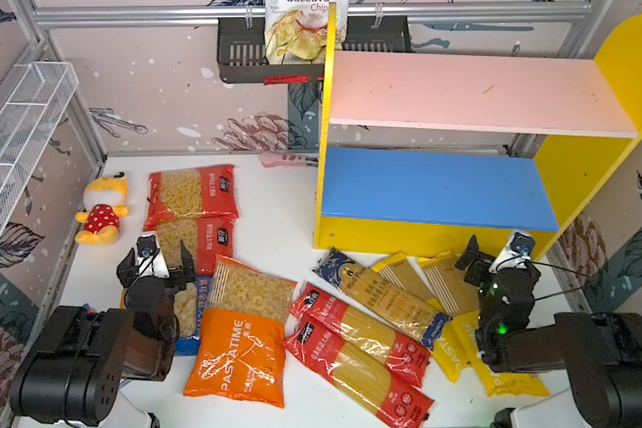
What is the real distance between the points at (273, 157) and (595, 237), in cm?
77.6
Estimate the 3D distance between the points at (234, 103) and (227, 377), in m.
0.671
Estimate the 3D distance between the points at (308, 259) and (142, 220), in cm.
41.8
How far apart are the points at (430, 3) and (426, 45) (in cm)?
10.5
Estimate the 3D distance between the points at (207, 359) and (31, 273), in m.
0.465
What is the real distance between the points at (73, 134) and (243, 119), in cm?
45.5
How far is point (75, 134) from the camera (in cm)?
117.4
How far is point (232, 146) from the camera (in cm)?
127.4
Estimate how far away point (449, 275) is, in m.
0.958
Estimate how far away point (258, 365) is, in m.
0.815
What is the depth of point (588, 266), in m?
0.990
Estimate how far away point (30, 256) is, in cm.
96.5
